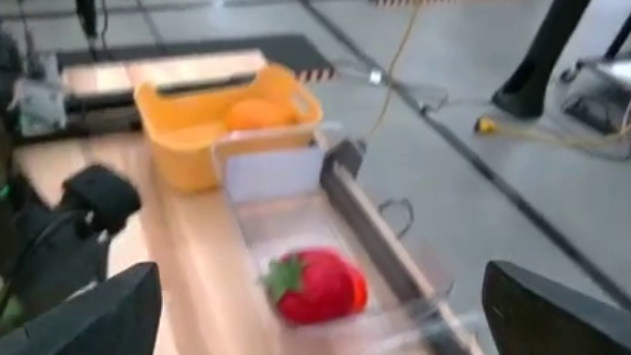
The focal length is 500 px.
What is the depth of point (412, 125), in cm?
231.9
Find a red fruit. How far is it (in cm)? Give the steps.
Position in the image: (309, 282)
Opposite edges: (271, 296), (352, 276)
Size in the image = √((352 − 271)² + (296 − 276)²) = 83 px
Physical size ≈ 6.3 cm
Depth = focal length × physical size ÷ size in the image = 500 × 6.3 ÷ 83 = 38.0 cm
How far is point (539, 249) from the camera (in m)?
1.819
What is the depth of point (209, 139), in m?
0.662
